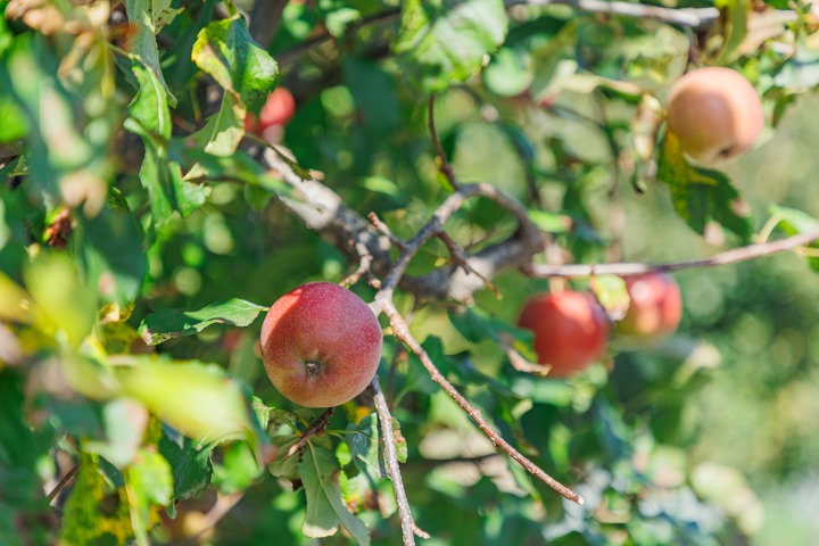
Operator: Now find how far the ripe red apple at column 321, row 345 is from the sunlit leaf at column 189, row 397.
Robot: About 244 millimetres.
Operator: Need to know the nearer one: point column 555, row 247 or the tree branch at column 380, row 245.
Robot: The tree branch at column 380, row 245.
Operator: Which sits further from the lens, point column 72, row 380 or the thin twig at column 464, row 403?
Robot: The thin twig at column 464, row 403.
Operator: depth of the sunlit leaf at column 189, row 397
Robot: About 575 millimetres.
